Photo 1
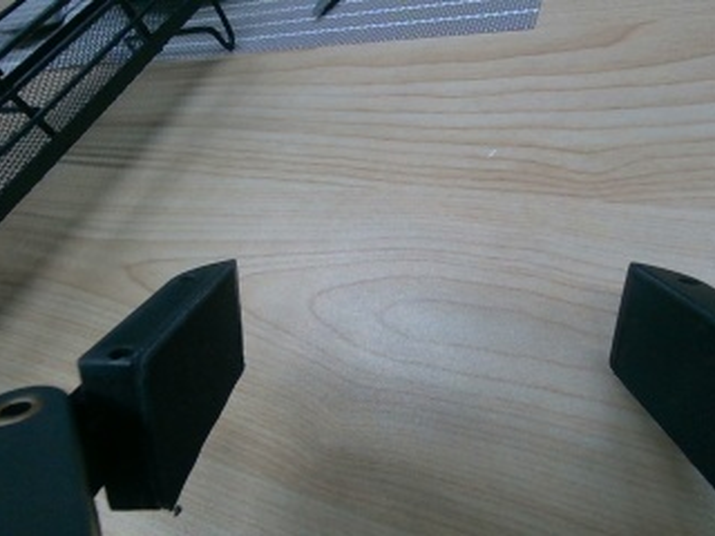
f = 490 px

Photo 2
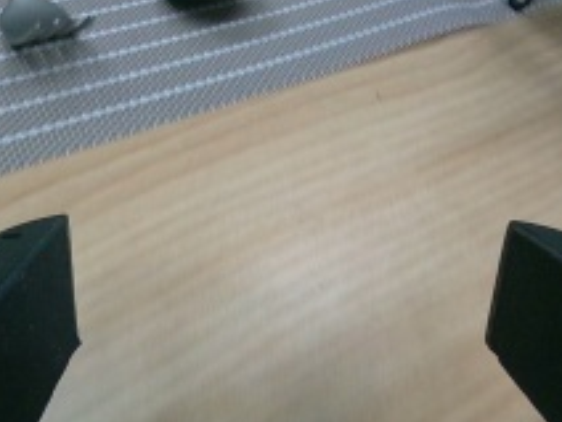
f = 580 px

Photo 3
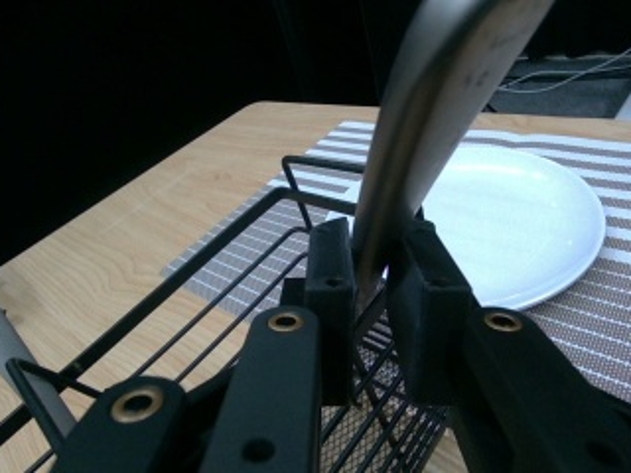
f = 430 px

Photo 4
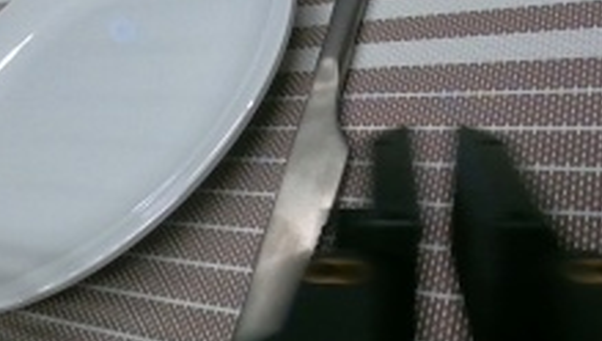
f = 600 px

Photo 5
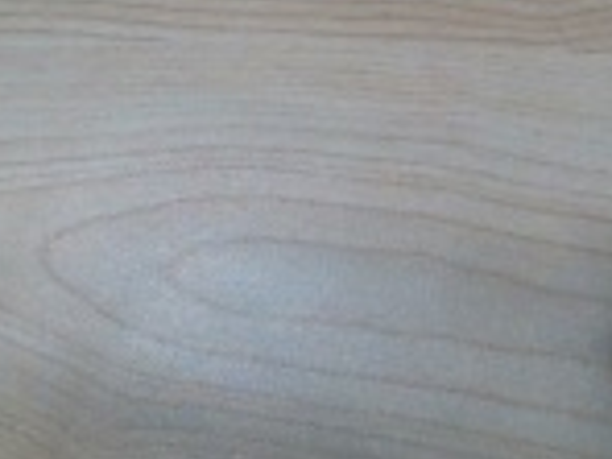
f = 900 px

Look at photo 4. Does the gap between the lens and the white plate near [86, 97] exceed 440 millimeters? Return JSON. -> {"value": false}
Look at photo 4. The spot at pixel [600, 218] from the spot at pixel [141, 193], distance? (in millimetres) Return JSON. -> {"value_mm": 145}
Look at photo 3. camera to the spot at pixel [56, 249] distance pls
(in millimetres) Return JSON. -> {"value_mm": 504}
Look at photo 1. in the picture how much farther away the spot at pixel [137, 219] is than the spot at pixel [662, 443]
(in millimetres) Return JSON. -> {"value_mm": 96}
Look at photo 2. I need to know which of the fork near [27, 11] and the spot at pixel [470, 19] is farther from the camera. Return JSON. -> {"value": "spot at pixel [470, 19]"}
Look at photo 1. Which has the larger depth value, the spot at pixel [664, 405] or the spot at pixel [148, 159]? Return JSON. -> {"value": "spot at pixel [148, 159]"}
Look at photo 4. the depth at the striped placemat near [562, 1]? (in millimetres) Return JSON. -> {"value_mm": 178}
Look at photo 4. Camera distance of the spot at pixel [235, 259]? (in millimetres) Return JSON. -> {"value_mm": 187}
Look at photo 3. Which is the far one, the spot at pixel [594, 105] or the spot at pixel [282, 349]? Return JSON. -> {"value": "spot at pixel [594, 105]"}
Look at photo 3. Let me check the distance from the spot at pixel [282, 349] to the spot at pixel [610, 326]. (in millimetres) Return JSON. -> {"value_mm": 244}
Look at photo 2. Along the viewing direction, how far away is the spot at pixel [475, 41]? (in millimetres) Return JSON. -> {"value_mm": 232}
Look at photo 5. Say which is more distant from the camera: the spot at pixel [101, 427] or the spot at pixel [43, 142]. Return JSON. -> {"value": "spot at pixel [43, 142]"}
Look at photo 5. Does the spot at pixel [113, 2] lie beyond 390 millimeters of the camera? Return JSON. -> {"value": false}
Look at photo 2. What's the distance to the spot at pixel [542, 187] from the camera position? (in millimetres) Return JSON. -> {"value_mm": 185}
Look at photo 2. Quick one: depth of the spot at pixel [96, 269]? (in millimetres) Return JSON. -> {"value_mm": 140}
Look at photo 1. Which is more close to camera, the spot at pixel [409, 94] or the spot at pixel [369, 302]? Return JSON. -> {"value": "spot at pixel [369, 302]"}
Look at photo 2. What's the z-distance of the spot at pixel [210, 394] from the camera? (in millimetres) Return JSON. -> {"value_mm": 125}
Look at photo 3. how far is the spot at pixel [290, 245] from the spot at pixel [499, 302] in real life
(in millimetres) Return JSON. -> {"value_mm": 186}
